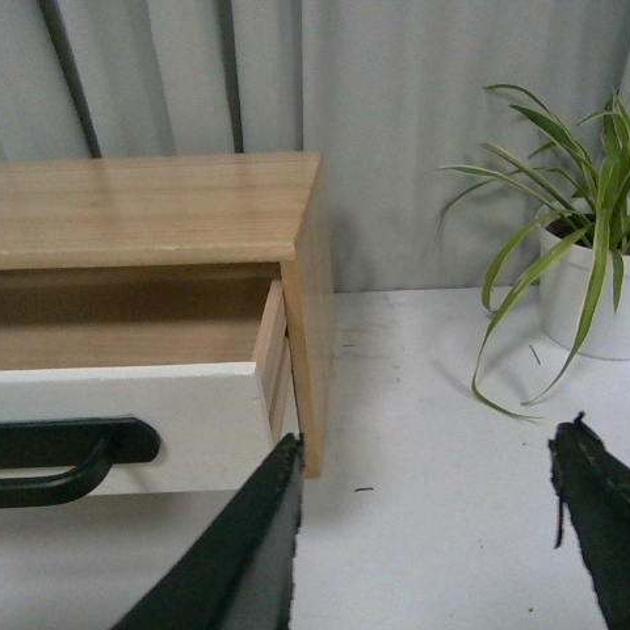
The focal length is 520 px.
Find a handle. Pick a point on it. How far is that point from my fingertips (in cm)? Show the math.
Where the fingertips would meet: pixel (402, 439), depth ≈ 10.0 cm
Handle: pixel (122, 440), depth ≈ 24.9 cm
Ahead = object depth − fingertip depth = 24.9 − 10.0 = 14.9 cm
Right of the fingertips ≈ -12.2 cm
Down from the fingertips ≈ 3.4 cm
Total distance = √(ahead² + right² + down²) = √(14.9² + (-12.2)² + 3.4²) = 19.6 cm
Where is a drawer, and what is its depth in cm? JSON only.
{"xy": [175, 348], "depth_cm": 38.0}
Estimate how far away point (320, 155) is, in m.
0.545
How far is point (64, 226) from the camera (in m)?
0.370
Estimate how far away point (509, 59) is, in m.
0.560
